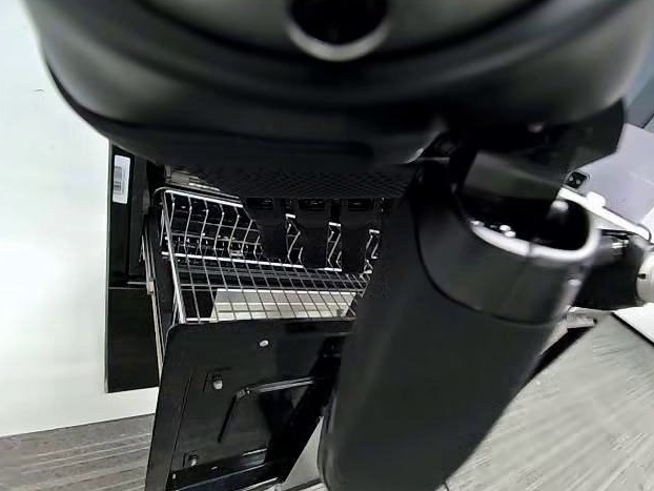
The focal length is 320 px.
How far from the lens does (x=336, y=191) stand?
79 mm

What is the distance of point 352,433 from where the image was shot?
9.1cm

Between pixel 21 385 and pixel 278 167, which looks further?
pixel 21 385

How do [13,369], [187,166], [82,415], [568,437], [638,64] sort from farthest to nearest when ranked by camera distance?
[568,437], [82,415], [13,369], [187,166], [638,64]

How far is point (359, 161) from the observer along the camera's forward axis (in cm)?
6.3

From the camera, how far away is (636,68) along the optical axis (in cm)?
4.7

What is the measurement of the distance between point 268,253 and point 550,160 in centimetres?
11.3

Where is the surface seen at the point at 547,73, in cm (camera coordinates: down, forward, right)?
(-2.2, 4.0, 2.8)

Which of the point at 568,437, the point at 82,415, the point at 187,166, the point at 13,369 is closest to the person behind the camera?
the point at 187,166

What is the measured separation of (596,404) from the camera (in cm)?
131.0

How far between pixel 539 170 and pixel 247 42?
0.168 feet

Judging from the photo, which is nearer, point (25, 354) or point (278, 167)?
point (278, 167)

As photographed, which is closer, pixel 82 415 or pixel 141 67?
pixel 141 67

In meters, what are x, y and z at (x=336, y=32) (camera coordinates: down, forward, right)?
(-0.029, 0.044, 0.001)

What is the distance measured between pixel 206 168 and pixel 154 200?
1.423 feet

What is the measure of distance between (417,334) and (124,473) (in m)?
0.798

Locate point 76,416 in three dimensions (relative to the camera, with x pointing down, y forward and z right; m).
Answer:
(0.339, 0.630, -0.495)

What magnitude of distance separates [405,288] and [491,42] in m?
0.043

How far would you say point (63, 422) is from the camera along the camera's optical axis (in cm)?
62.6

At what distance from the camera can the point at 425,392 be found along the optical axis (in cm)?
7.4

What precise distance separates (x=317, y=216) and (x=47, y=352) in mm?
607

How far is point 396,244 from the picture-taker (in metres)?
0.068

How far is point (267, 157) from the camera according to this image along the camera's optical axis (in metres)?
0.062
